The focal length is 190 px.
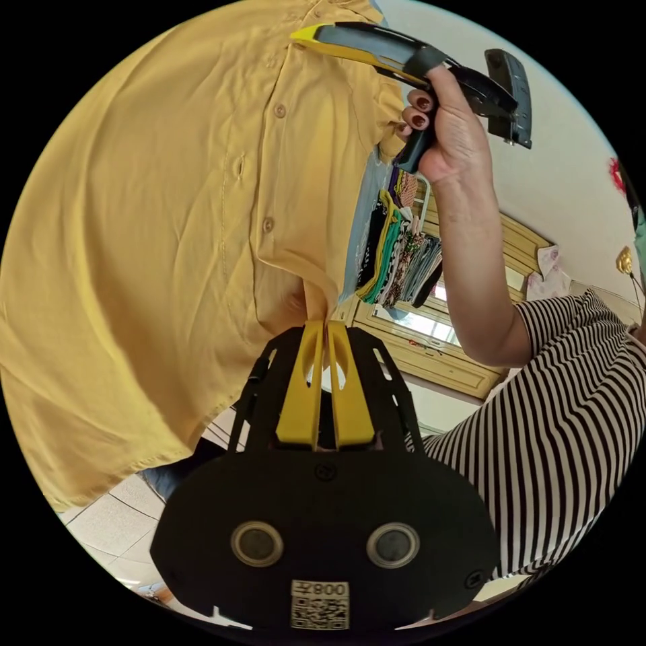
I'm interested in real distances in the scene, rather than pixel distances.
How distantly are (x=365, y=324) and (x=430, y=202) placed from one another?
4.066ft

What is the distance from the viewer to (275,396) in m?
0.074

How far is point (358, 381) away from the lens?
3.21 inches

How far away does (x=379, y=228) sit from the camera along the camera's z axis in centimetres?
55.2

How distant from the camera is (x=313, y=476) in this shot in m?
0.045

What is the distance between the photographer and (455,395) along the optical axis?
5.157 feet

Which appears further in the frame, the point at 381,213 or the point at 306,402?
the point at 381,213

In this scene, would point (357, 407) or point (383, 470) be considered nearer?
point (383, 470)

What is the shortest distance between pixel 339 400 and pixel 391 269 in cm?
60.8

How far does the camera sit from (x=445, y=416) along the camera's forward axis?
1622mm

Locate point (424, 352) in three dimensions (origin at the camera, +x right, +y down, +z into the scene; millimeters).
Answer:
(938, 232, 1638)

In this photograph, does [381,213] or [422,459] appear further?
[381,213]

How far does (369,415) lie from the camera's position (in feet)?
0.223

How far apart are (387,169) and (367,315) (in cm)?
131.9

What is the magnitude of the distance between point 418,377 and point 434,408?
394 millimetres

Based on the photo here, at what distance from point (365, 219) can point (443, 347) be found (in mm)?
1522

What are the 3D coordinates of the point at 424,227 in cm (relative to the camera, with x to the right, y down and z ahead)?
(80.1, -80.5, 126.8)

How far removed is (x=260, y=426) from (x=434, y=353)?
6.124ft

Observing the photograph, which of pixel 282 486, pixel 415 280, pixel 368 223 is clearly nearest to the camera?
pixel 282 486

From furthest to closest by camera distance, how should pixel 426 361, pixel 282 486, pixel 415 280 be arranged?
1. pixel 426 361
2. pixel 415 280
3. pixel 282 486

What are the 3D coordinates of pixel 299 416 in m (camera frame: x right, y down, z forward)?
(-0.010, 0.034, 0.068)

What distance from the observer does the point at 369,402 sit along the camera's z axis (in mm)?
73

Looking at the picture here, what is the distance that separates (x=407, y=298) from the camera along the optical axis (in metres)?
0.889
